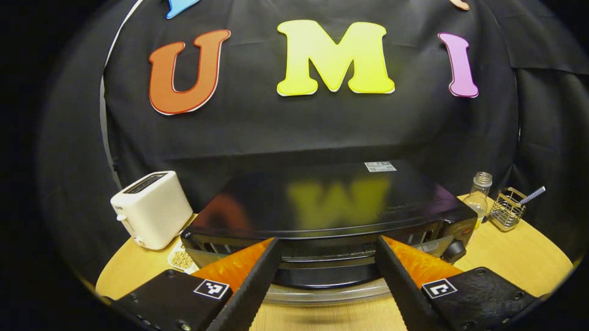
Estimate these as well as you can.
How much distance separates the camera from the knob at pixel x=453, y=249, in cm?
14.2 centimeters.
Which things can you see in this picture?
There is a white toaster, a black oven-like appliance, a glass bottle, a small wire holder, colorful letters on a black cloth and two gripper fingers.
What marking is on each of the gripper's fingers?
A black and white square marker
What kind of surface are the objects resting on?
They are resting on a light wooden table.
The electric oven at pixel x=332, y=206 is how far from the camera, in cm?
20.3 centimeters.
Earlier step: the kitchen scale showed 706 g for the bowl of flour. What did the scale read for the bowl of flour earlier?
The scale read 706 g for the bowl of flour.
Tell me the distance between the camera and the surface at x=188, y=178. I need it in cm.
55.3 centimeters.
